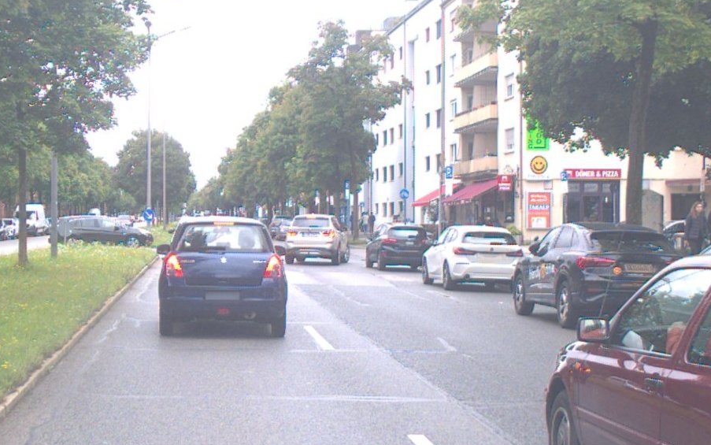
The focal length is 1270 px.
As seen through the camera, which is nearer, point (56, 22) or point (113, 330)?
point (113, 330)

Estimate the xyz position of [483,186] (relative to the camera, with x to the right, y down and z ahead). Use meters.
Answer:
(7.02, -1.94, 71.55)

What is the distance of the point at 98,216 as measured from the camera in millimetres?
55676

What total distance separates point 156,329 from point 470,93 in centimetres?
6442

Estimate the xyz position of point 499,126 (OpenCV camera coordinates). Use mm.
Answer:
(7872, -5038, 71180)

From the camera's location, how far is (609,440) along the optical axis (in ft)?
22.7

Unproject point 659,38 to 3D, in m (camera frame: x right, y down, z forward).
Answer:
(6.17, -3.59, 26.68)

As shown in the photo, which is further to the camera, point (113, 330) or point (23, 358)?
point (113, 330)

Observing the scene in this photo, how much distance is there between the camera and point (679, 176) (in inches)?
2655

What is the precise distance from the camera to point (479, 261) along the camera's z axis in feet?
95.8

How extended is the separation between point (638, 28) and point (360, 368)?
14628 mm

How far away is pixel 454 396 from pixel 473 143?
65.2 metres

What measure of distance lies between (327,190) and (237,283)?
62.2 m

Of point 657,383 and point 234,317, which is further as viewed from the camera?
point 234,317

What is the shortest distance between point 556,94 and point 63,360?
25222mm

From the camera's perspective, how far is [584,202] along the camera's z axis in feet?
219

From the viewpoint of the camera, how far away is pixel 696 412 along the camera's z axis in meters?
5.64

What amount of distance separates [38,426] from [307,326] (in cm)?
940

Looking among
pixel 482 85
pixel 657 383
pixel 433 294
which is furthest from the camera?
pixel 482 85

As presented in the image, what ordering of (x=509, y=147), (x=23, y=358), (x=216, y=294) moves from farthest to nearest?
(x=509, y=147) > (x=216, y=294) > (x=23, y=358)

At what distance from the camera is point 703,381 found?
230 inches

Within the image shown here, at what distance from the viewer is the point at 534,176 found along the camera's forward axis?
66.2m

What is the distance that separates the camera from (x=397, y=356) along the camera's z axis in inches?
577
